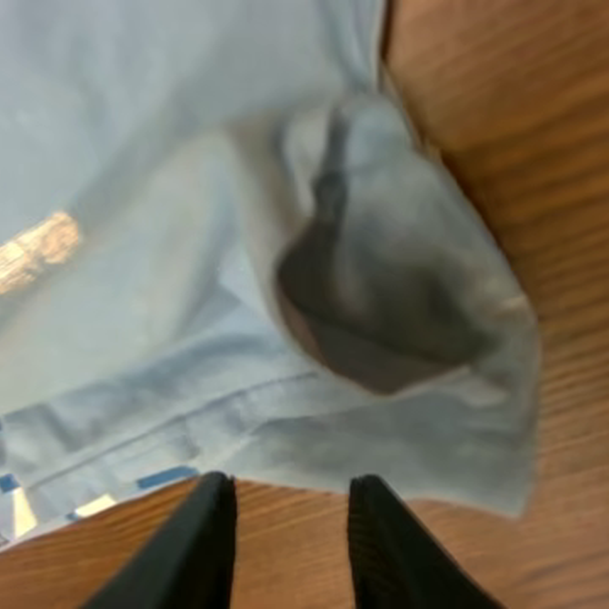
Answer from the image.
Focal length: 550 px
1. how much do we shift the wrist sideways to center the fingers on the whitish garment at pixel 131,271
Left: 5.1 cm
2. In gripper-forward terms, how far away is the whitish garment at pixel 131,271 from the tips?
9.1 cm
